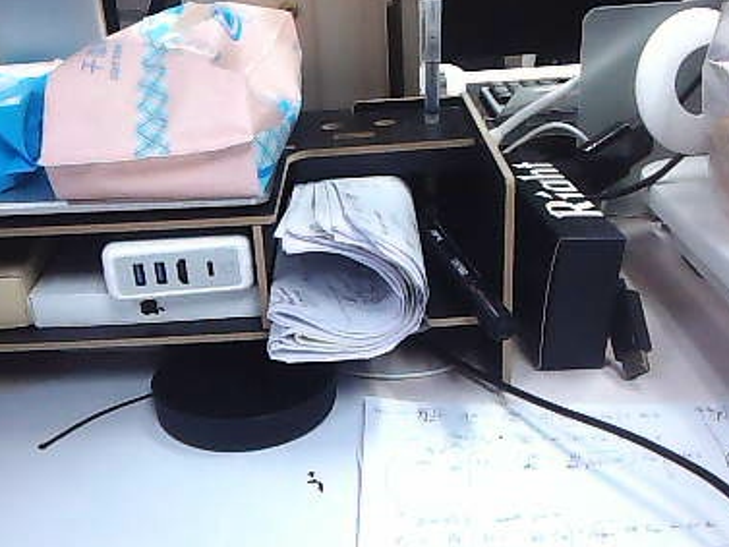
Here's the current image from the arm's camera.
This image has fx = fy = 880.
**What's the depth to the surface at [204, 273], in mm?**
450

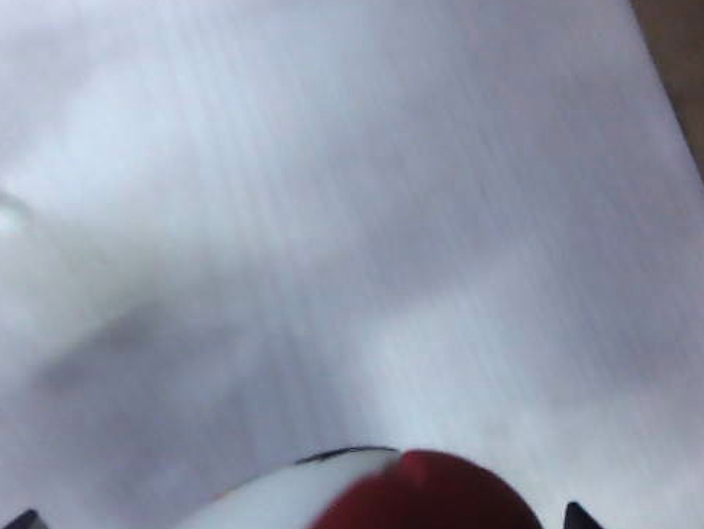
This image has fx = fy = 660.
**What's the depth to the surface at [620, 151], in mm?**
167

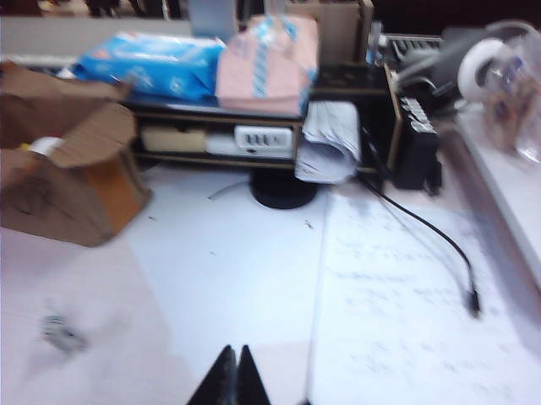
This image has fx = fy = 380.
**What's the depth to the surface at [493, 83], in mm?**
517

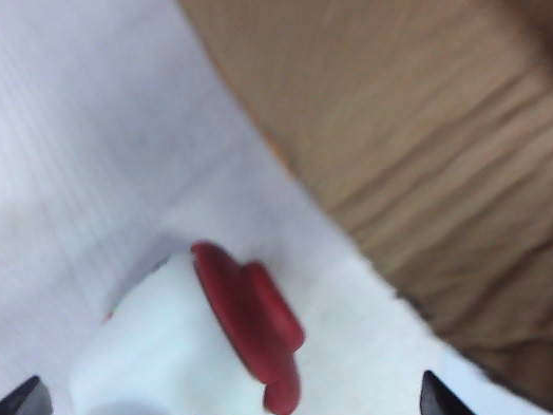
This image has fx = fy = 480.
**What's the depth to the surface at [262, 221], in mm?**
222

